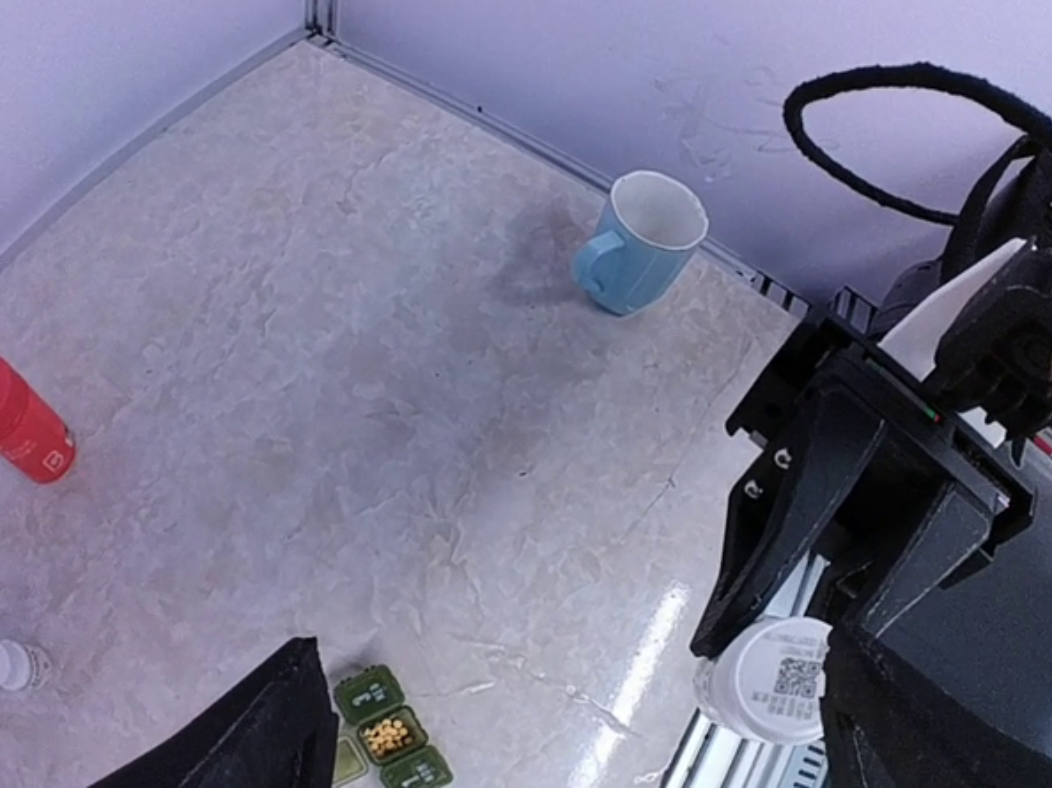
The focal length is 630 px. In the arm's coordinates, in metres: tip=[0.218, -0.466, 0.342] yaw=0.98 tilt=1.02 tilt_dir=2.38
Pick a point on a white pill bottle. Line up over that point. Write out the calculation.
White pill bottle: at (765, 682)
Going straight down, the gripper lands at: (440, 695)
Gap right in the image ≈ 0.042 m
Gap up in the image ≈ -0.003 m
Image right, in the arm's axes = (cos(yaw), sin(yaw)) = (cos(0.98), sin(0.98)) = (0.557, 0.830)
Image up, in the arm's axes = (-sin(yaw), cos(yaw)) = (-0.830, 0.557)
Move = gap right * image right + gap up * image up = 0.042 * (0.557, 0.830) + (-0.003) * (-0.830, 0.557) = (0.026, 0.033) m
Target = tip + move = (0.218, -0.466) + (0.026, 0.033) = (0.244, -0.433) m
Length of the move = sqrt(0.026^2 + 0.033^2) = 0.042 m
Lined up before the move (within 0.02 m)? 0.042 >= 0.02, so no
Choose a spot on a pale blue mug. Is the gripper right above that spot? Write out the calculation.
Pale blue mug: at (659, 252)
Going straight down, the gripper lands at: (440, 695)
Gap right in the image ≈ 0.134 m
Gap up in the image ≈ 0.305 m
Image right, in the arm's axes = (cos(yaw), sin(yaw)) = (cos(0.98), sin(0.98)) = (0.557, 0.830)
Image up, in the arm's axes = (-sin(yaw), cos(yaw)) = (-0.830, 0.557)
Move = gap right * image right + gap up * image up = 0.134 * (0.557, 0.830) + 0.305 * (-0.830, 0.557) = (-0.179, 0.281) m
Target = tip + move = (0.218, -0.466) + (-0.179, 0.281) = (0.039, -0.185) m
Length of the move = sqrt((-0.179)^2 + 0.281^2) = 0.333 m
Lined up (within 0.02 m)? 0.333 >= 0.02, so no
